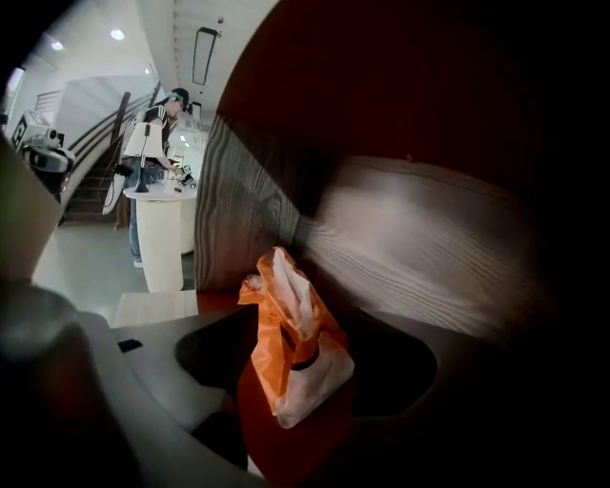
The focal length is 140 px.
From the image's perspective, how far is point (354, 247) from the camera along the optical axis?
141 millimetres

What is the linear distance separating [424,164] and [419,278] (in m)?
0.093

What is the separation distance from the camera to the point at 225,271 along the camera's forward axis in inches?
6.81

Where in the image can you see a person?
[164, 121]

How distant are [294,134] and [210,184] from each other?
10.1 centimetres

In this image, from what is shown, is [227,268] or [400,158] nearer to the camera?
[400,158]

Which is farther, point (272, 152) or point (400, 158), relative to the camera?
point (272, 152)

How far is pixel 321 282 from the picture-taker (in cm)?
17.2

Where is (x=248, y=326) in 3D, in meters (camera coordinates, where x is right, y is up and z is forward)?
(-0.032, -0.051, 0.074)

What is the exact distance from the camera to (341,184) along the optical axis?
0.154 m

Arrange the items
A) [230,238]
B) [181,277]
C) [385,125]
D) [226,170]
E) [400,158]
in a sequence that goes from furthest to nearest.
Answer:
[181,277]
[230,238]
[226,170]
[400,158]
[385,125]

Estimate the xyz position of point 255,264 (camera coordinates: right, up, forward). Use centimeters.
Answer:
(-6.7, -3.6, 19.8)

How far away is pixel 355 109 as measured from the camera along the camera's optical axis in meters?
0.065

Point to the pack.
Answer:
[295,343]

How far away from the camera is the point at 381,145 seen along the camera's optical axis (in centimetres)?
9.8

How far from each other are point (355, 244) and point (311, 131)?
4.61 inches

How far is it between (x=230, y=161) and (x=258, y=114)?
5.4cm

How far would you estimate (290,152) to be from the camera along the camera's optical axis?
0.160 meters

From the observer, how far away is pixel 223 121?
0.105 metres
